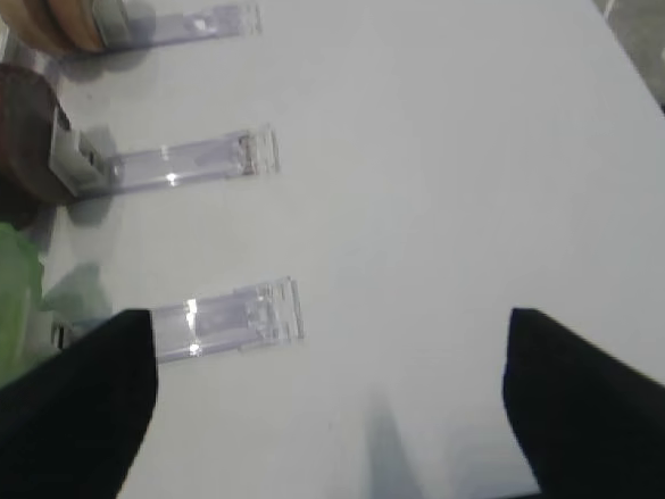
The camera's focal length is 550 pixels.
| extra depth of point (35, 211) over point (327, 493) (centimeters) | 8.4 |
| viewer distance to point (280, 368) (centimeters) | 31.5 |
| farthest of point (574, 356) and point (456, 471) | point (456, 471) |
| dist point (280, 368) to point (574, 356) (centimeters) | 23.6 |
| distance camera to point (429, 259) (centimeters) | 34.3 |
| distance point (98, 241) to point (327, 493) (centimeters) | 21.3 |
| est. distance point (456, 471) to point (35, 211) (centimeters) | 30.3 |
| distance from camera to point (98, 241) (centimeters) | 36.4 |
